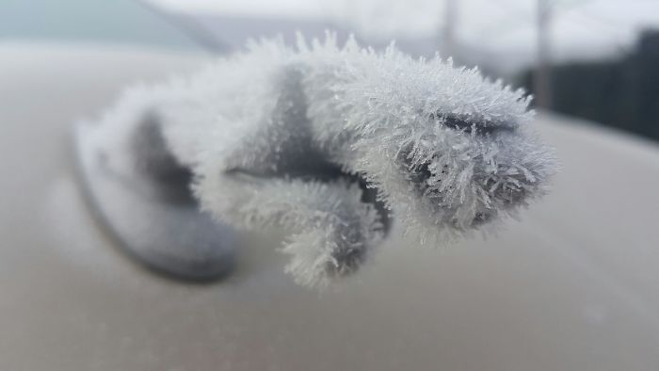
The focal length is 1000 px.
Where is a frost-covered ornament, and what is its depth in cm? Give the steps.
Position in the image: (346, 147)
Opposite edges: (105, 124), (554, 166)
Size in pixels = sqrt((554 - 105)^2 + (166 - 124)^2) = 451 px
True size ≈ 10.5 cm
Distance = focal length * true size / size in pixels = 1000 * 10.5 / 451 = 23.3 cm
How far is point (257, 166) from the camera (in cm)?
24.6
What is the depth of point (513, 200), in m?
0.21
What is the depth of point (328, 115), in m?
0.24
